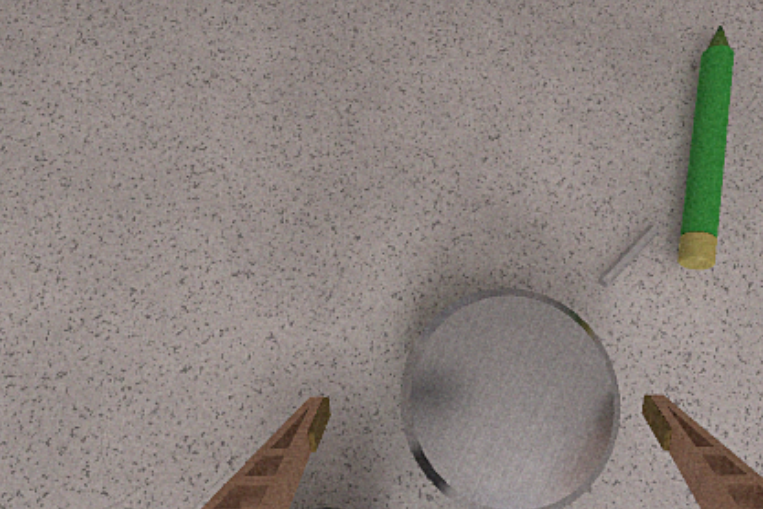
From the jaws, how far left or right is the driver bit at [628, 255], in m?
Around 0.072 metres to the right.
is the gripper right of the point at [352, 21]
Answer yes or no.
Yes.
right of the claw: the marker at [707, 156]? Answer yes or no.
Yes.
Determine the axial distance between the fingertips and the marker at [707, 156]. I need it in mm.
It's 97 millimetres.
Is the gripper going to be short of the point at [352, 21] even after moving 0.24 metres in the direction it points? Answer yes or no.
No.
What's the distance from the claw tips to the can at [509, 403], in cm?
Close to 1.4 centimetres.
